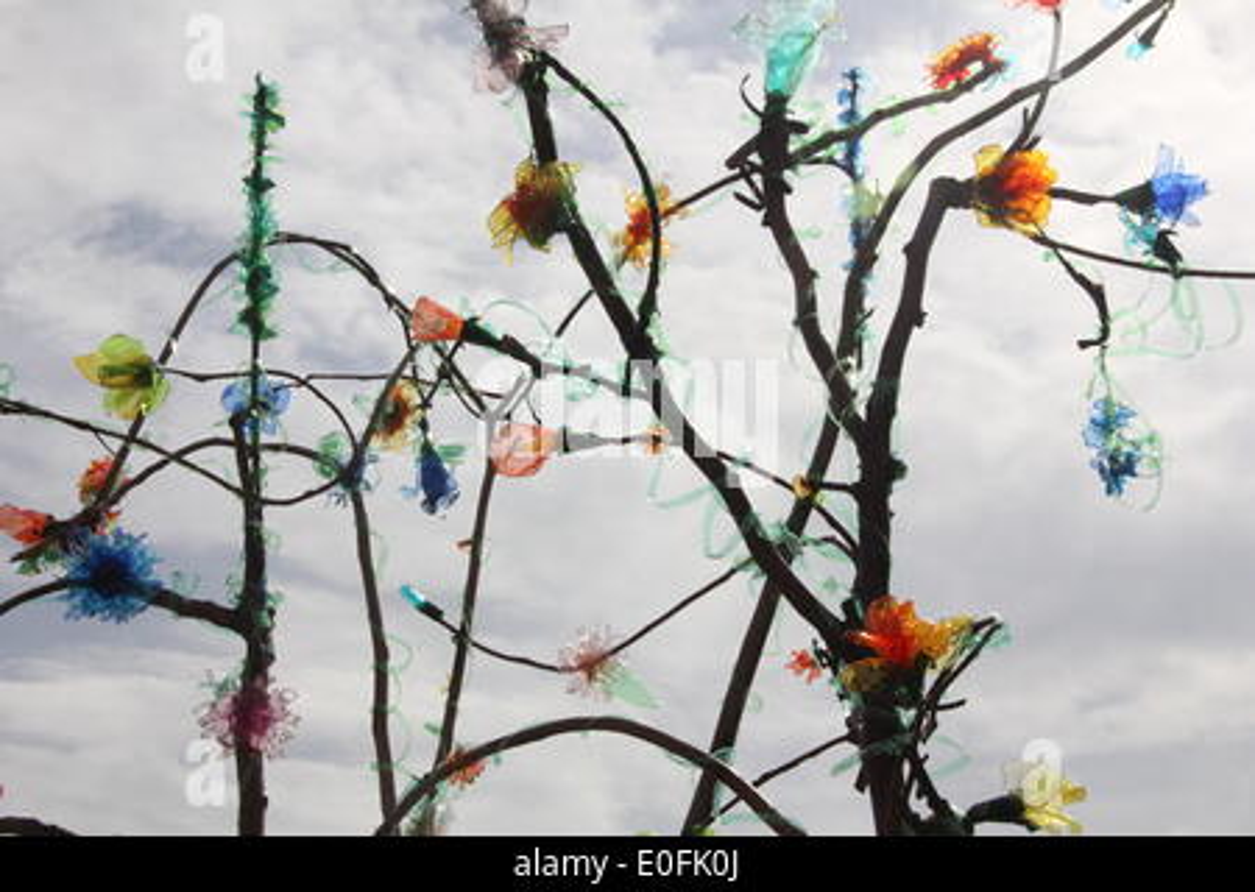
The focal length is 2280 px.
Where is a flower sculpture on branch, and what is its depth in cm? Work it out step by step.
Position in the image: (124, 377)
Endpoints: (99, 349), (154, 408)
Span in the image = sqrt((154 - 99)^2 + (408 - 349)^2) = 81 px
Actual span ≈ 11.1 cm
Distance = focal length * actual span / span in the image = 2280 * 11.1 / 81 = 312.4 cm
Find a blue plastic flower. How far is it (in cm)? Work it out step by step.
Position in the image: (110, 578)
Endpoints: (68, 614), (146, 547)
Span in the image = sqrt((146 - 68)^2 + (614 - 547)^2) = 103 px
Actual span ≈ 13.3 cm
Distance = focal length * actual span / span in the image = 2280 * 13.3 / 103 = 294.4 cm
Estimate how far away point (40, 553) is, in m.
3.022
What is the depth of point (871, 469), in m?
2.697
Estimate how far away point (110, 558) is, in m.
2.944
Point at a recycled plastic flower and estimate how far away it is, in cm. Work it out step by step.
Position in the image: (899, 642)
Endpoints: (843, 670), (969, 617)
Span in the image = sqrt((969 - 843)^2 + (670 - 617)^2) = 137 px
Actual span ≈ 15.5 cm
Distance = focal length * actual span / span in the image = 2280 * 15.5 / 137 = 258.0 cm
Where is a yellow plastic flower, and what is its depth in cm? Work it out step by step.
Position in the image: (534, 204)
Endpoints: (500, 246), (564, 163)
Span in the image = sqrt((564 - 500)^2 + (246 - 163)^2) = 105 px
Actual span ≈ 12.7 cm
Distance = focal length * actual span / span in the image = 2280 * 12.7 / 105 = 275.8 cm
